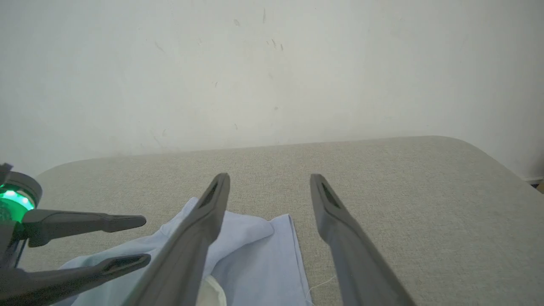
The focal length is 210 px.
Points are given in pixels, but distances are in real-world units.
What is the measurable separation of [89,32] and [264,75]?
17.00 inches

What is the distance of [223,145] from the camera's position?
66.0 cm

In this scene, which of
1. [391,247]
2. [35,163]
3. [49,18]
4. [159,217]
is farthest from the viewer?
[35,163]

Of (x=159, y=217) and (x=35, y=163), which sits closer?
(x=159, y=217)

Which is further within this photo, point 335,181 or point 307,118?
point 307,118

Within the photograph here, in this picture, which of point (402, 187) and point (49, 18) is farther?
point (49, 18)

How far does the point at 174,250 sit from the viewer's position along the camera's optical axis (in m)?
0.067

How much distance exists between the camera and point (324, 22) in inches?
17.93

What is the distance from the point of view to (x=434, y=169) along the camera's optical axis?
0.361 m

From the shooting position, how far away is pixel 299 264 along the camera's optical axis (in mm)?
241

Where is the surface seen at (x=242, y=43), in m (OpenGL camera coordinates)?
(-0.063, 0.255, -0.488)

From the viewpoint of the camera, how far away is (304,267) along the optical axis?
9.40 inches

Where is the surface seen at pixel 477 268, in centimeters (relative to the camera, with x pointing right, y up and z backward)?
(22.7, -12.6, -21.6)

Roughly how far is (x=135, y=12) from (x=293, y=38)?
35.8cm

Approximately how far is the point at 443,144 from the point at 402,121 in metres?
0.173

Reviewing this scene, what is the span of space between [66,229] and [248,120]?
0.491 m

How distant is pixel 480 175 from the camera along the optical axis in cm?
33.9

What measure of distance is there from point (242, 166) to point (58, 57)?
1.892 ft

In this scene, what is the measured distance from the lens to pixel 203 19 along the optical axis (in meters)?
0.461

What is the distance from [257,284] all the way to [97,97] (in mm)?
667

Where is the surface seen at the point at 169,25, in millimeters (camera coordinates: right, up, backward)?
(-229, 291, -470)

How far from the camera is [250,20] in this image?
45.9 cm

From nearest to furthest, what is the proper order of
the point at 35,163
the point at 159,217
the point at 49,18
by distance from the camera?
the point at 159,217 < the point at 49,18 < the point at 35,163
